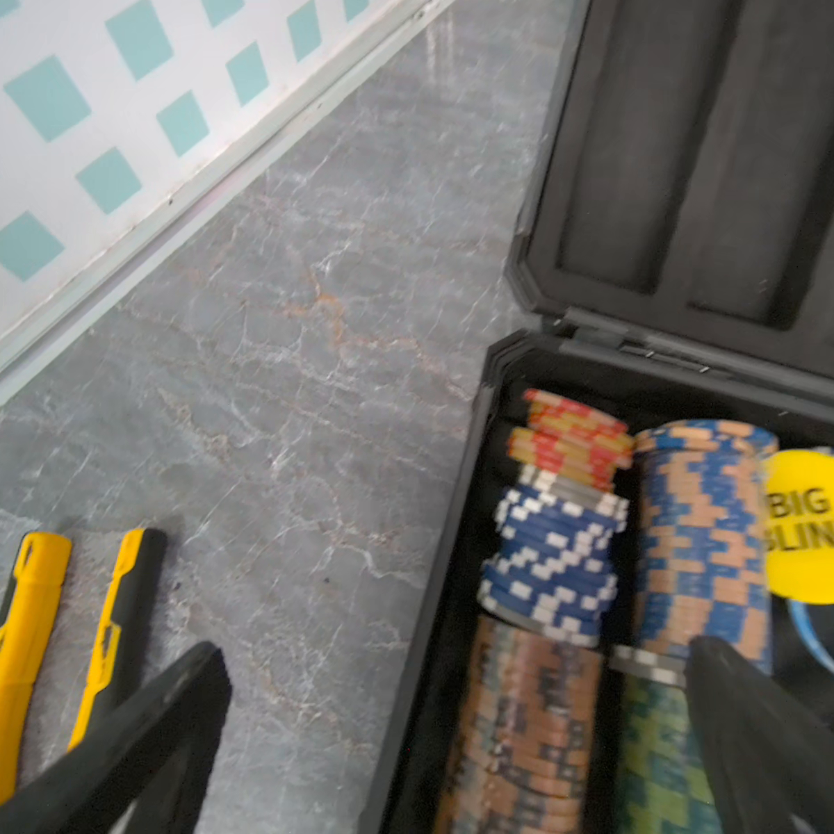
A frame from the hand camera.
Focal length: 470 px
**For a straight-on approach to the lid at (825, 183), what lateral and vertical repositioning does the gripper need first? I need it in centimetres. Format: JSON Count right and down as positive.**
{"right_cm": 14, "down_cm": -8}

**Distance the end effector must still advance to draw even with the lid at (825, 183)? I need it in centimetres. Format: JSON**
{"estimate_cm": 13}

